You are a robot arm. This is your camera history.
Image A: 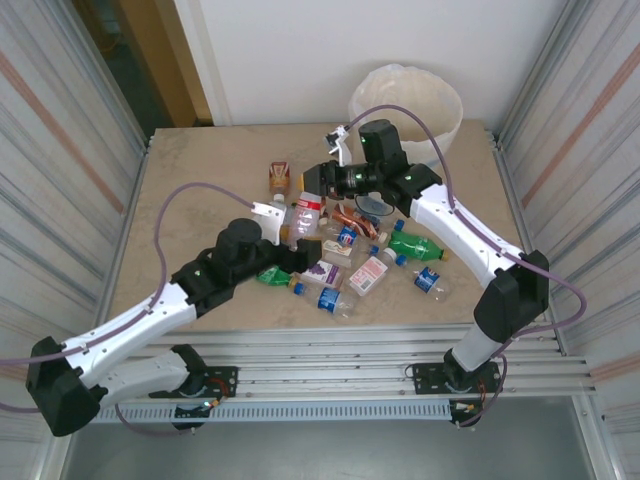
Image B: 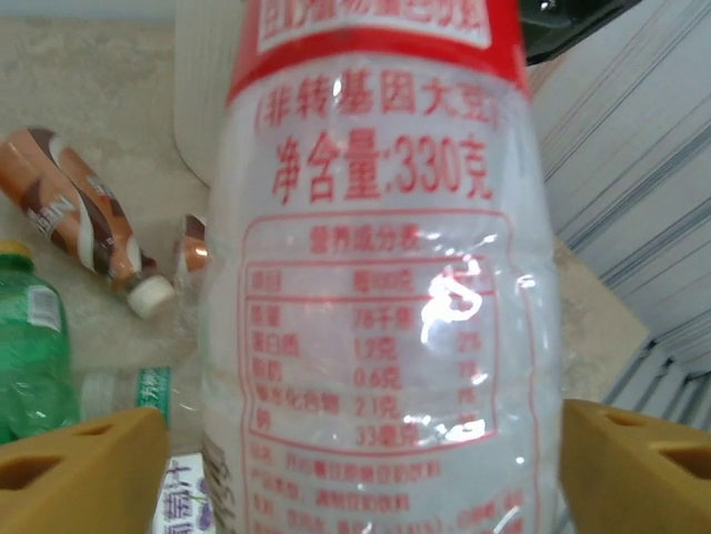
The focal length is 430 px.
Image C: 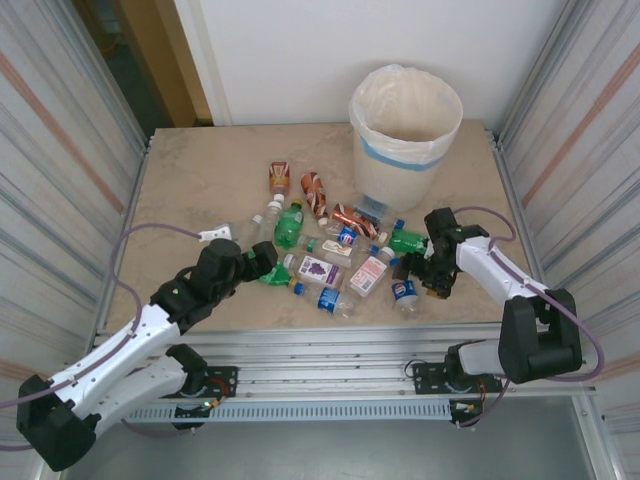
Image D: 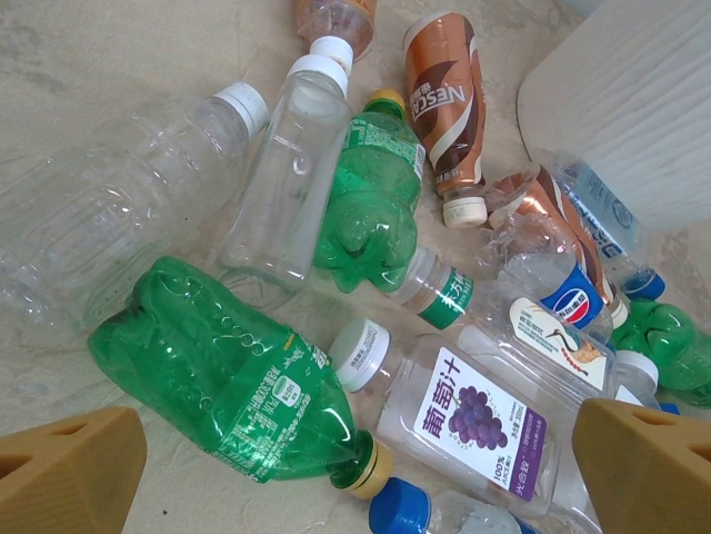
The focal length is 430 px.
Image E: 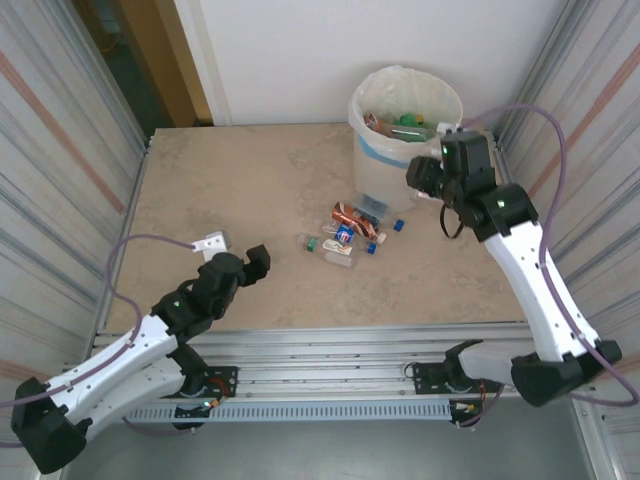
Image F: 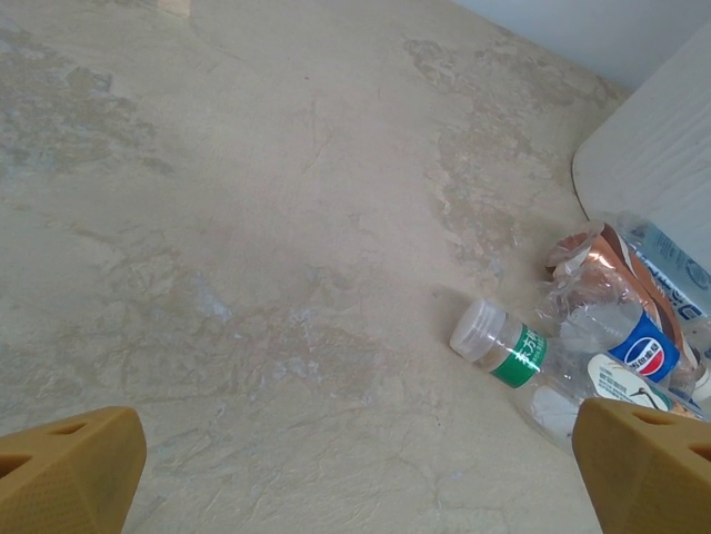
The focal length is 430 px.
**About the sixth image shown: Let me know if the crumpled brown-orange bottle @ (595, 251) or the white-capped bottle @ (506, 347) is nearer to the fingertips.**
white-capped bottle

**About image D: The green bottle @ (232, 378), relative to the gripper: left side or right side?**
left

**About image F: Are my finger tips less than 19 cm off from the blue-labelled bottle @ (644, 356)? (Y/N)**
N

